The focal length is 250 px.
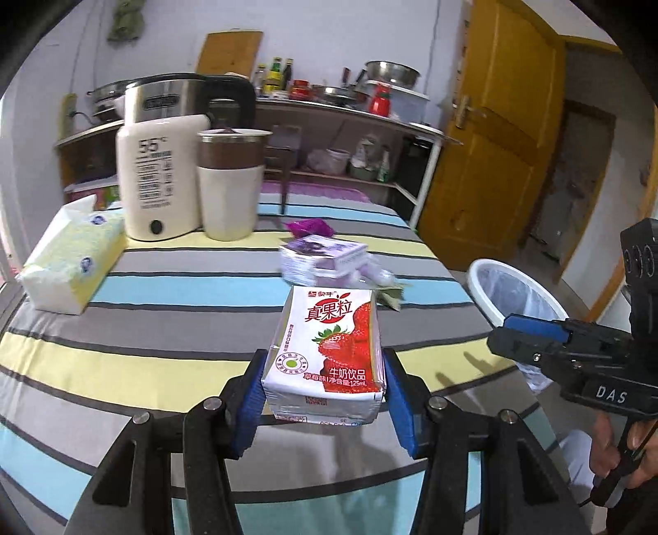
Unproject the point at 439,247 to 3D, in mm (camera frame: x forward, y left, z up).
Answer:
(1305, -633, 227)

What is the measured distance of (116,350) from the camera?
14.9 centimetres

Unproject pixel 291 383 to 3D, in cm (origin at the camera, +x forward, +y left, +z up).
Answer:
(9.7, 1.4, -3.9)

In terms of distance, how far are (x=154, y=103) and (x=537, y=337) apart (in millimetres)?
415

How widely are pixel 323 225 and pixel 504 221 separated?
58.49 inches

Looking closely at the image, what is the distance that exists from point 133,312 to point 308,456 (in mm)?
193

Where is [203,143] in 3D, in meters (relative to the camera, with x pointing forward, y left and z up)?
(0.224, 0.136, 0.160)

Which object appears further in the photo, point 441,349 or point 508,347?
point 441,349

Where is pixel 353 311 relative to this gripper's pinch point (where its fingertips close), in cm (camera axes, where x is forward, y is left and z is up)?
(0.2, -1.5, 2.2)

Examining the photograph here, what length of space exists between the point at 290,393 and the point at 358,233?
31.6cm

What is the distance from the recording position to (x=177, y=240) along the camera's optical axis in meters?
0.286

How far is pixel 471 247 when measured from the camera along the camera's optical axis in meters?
1.328

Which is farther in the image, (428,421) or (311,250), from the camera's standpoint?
(311,250)

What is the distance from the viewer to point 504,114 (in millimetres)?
811

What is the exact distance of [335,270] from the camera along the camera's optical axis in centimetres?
20.7

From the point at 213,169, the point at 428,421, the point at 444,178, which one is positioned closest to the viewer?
the point at 428,421

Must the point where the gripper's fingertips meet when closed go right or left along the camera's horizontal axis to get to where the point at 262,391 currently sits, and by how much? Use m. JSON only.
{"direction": "left", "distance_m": 0.027}

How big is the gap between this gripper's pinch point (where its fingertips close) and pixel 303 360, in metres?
0.025

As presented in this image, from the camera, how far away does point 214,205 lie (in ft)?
0.879

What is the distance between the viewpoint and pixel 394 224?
44.0 centimetres

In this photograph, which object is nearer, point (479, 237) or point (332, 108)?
point (332, 108)

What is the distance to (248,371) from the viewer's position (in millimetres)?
97

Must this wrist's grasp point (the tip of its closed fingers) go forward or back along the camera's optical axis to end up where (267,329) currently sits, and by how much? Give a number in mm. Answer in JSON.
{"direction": "forward", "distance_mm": 73}

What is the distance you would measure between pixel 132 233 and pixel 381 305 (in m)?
0.336

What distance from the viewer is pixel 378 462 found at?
13.0 cm

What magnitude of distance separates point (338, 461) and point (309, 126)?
1.369 meters

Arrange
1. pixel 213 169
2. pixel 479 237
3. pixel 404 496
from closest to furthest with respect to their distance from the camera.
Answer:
pixel 404 496, pixel 213 169, pixel 479 237
